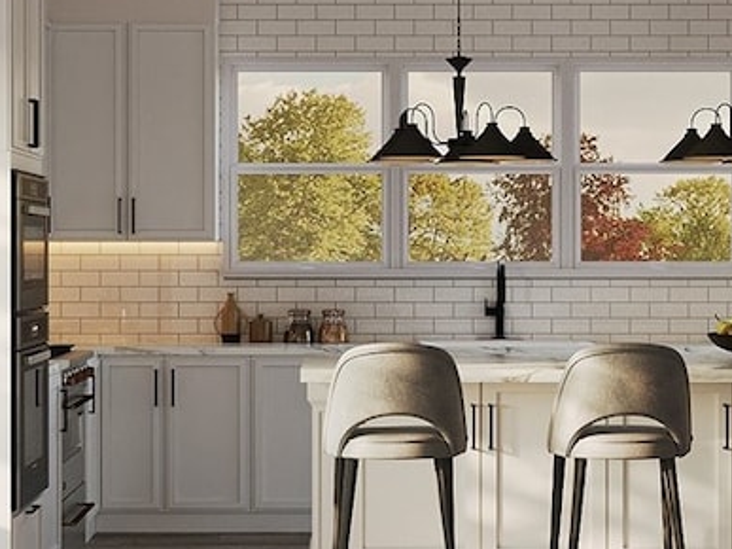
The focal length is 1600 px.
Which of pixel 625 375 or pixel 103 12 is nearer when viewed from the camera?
pixel 625 375

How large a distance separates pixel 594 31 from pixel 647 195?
935 mm

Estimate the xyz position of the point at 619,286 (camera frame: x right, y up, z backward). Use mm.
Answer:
(1366, -66, -8667)

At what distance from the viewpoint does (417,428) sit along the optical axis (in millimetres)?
5445

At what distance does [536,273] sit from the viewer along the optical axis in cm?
863

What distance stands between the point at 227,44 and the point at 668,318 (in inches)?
110

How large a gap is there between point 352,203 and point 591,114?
1.38 metres

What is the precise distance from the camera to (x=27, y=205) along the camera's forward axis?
587 cm

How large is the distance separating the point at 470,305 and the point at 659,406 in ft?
10.6

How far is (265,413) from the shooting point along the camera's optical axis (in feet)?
26.1

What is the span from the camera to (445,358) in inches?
211

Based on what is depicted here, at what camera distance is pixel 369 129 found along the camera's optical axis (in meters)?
8.63

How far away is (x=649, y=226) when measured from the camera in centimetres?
870

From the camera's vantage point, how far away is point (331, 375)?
19.6 feet

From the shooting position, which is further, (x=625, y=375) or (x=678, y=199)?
(x=678, y=199)

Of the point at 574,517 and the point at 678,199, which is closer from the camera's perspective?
the point at 574,517

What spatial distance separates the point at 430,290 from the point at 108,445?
6.31 feet

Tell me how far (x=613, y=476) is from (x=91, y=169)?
3.35 metres

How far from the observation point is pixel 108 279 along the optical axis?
8487 mm

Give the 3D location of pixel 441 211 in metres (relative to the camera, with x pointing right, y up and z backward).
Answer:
(0.41, 0.34, -8.68)

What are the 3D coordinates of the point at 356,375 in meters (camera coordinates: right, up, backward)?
(-0.03, -0.34, -5.38)
